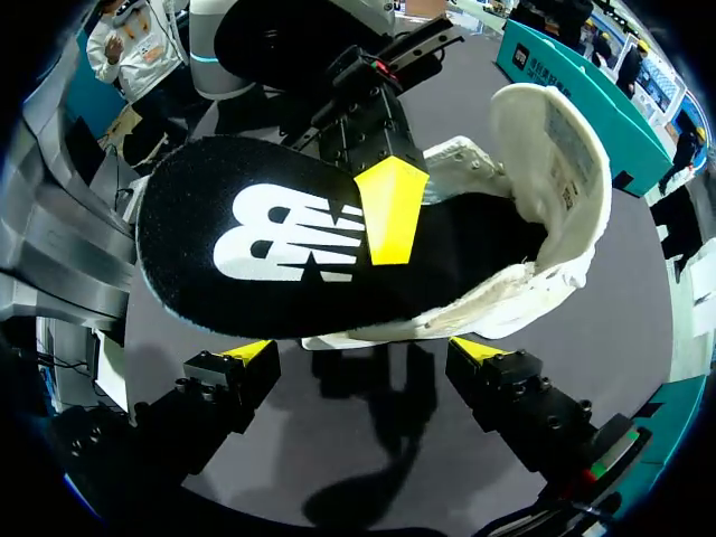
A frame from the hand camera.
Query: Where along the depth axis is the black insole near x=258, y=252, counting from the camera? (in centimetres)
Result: 5.5
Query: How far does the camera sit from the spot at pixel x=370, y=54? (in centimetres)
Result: 8.6
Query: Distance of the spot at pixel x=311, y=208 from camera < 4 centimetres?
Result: No.
